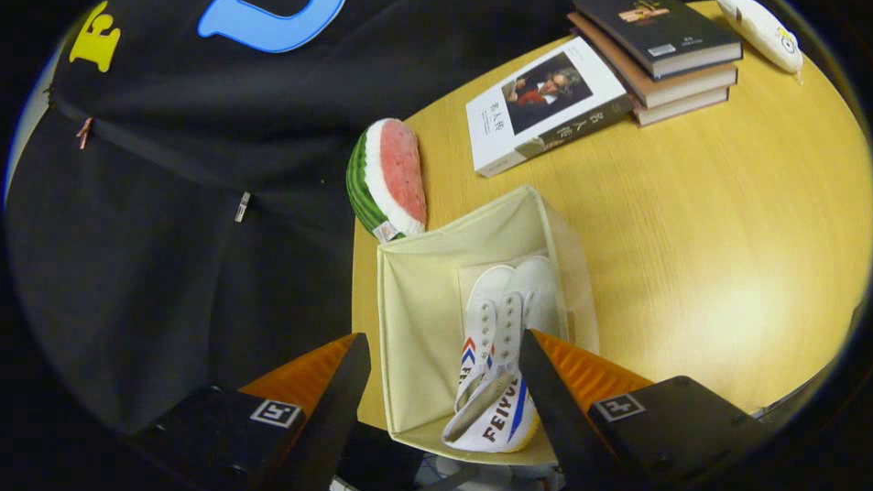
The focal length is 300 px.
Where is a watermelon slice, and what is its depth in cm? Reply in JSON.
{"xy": [383, 177], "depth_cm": 50.5}
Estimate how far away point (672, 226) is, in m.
0.293
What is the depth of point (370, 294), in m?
0.666
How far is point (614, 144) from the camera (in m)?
0.371
